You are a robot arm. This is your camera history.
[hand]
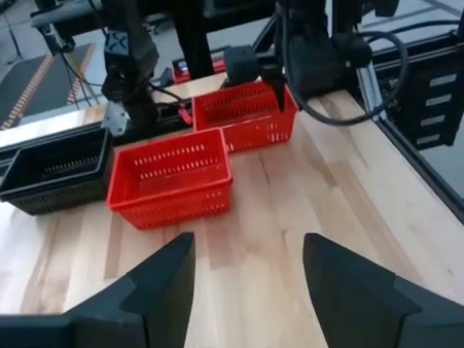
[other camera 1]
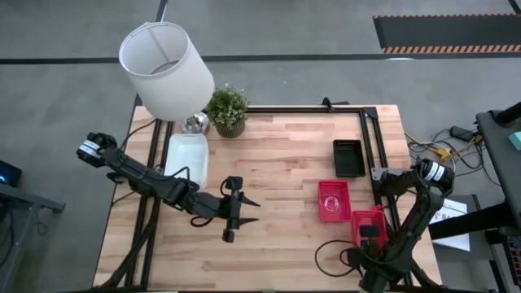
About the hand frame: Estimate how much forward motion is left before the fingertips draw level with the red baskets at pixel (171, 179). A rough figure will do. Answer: 369 millimeters
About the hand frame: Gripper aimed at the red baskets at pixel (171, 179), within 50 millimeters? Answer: no
